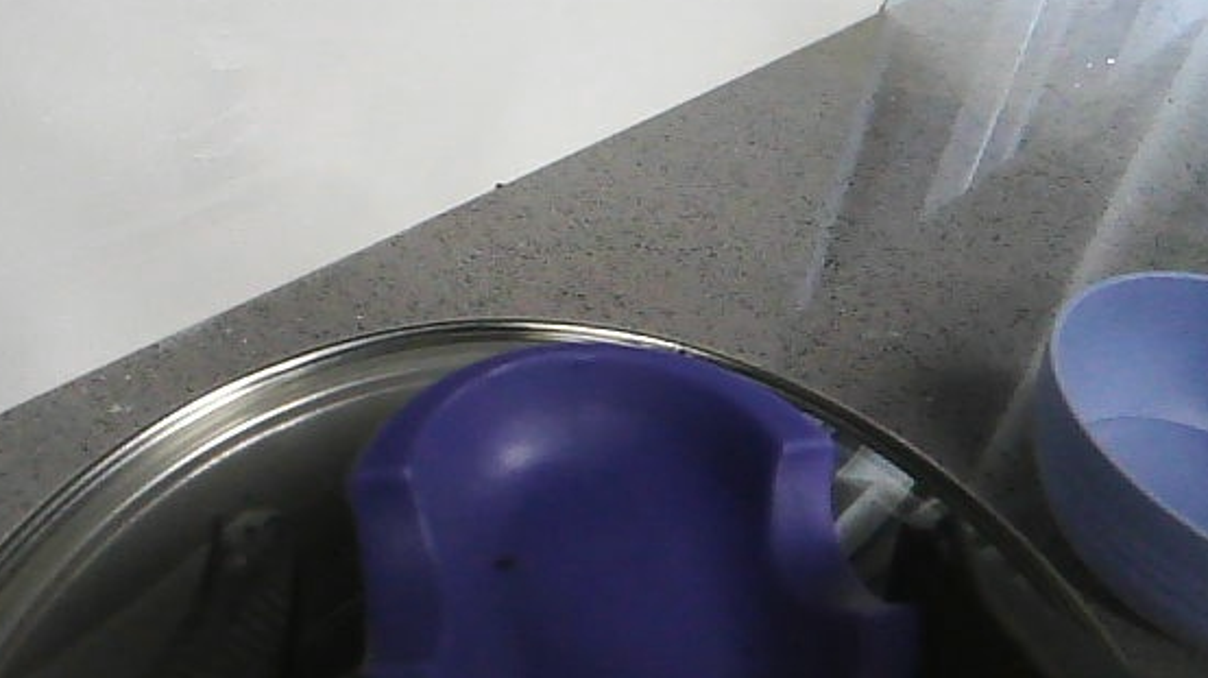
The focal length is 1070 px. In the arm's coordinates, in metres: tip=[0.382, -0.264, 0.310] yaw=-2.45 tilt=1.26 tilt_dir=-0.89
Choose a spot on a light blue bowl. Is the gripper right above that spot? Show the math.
Light blue bowl: pixel (1165, 386)
Where the gripper would land: (592, 595)
Offset right in the image ≈ 0.222 m
Offset up in the image ≈ 0.216 m
Image right, in the arm's axes = (cos(yaw), sin(yaw)) = (cos(-2.45), sin(-2.45)) = (-0.770, -0.638)
Image up, in the arm's axes = (-sin(yaw), cos(yaw)) = (0.638, -0.770)
Move = offset right × image right + offset up × image up = 0.222 × (-0.770, -0.638) + 0.216 × (0.638, -0.770) = (-0.033, -0.308) m
New position = tip + move = (0.382, -0.264) + (-0.033, -0.308) = (0.349, -0.572) m
Length of the move = √((-0.033)² + (-0.308)²) = 0.310 m
Lined up (within 0.02 m)? 0.310 ≥ 0.02, so no
